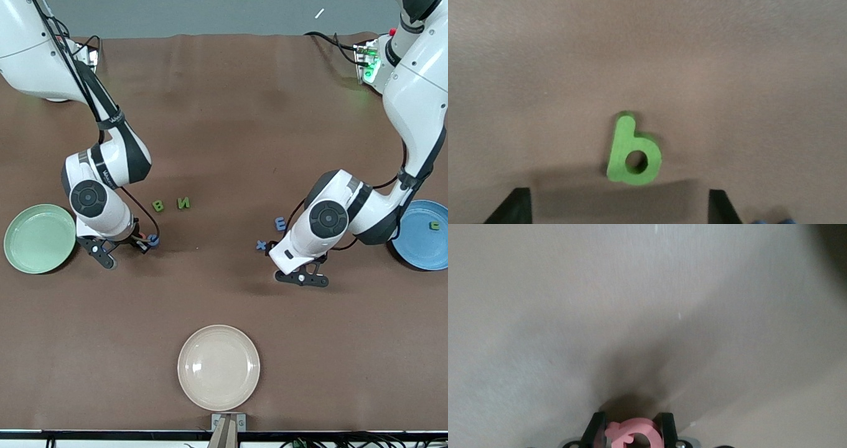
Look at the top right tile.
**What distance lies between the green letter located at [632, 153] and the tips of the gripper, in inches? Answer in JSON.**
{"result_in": 1.3}

